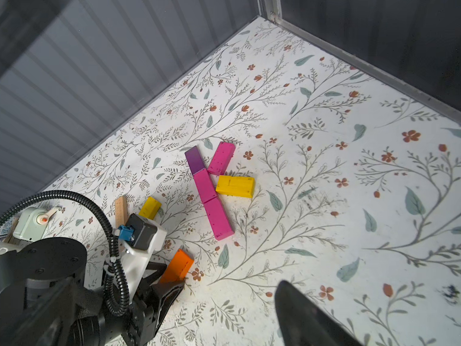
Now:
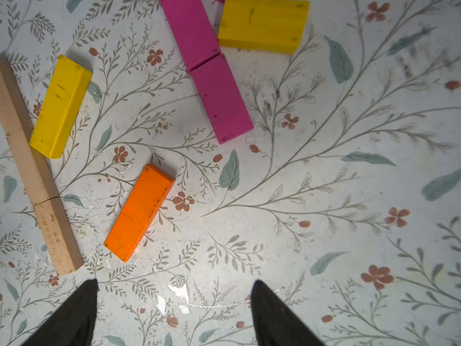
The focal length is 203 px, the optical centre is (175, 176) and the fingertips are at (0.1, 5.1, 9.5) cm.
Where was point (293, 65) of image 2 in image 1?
[253, 202]
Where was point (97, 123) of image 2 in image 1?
[159, 227]
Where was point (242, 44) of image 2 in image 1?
[227, 193]
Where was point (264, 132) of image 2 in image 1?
[241, 235]
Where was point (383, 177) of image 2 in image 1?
[311, 264]
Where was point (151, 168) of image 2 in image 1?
[182, 251]
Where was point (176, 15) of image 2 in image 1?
[198, 180]
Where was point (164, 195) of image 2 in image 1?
[187, 269]
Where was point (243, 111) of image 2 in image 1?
[226, 222]
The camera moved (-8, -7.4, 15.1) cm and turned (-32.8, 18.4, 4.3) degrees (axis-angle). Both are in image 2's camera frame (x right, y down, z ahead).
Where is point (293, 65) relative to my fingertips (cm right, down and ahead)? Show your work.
In image 1: (253, 202)
Lens distortion: small
Corrected for the turn = (253, 202) rotated by (32.8, -18.4, -4.3) degrees = (184, 77)
Shift in x = 184 - 293 = -109 px
Pixels from centre = 184 - 175 = 9 px
Depth = (focal length × move right - pixels from centre × move ahead) / shift = (203 × (-8) - 9 × 15.1) / (-109) = (-1624 - 135.9) / (-109) = -1759.9 / (-109) = 16.1 cm
Right of the camera ≈ 9.4 cm
Down from the camera ≈ -8.2 cm
From the fingertips = (right, down, depth) - fingertips = (9.4, -8.2, 16.1) - (0.1, 5.1, 9.5) = (9.3, -13.3, 6.6) cm
Would closing now pinch that exact spot? no
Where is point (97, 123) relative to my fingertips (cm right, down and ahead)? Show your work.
In image 1: (159, 227)
Lens distortion: small, but non-square pixels can throw off triangulation
Estimated depth ≈ 20.7 cm
Right of the camera ≈ -7.9 cm
Down from the camera ≈ -5.0 cm
From the fingertips = (right, down, depth) - fingertips = (-7.9, -5.0, 20.7) - (0.1, 5.1, 9.5) = (-8.0, -10.1, 11.2) cm
Would closing now pinch that exact spot? no
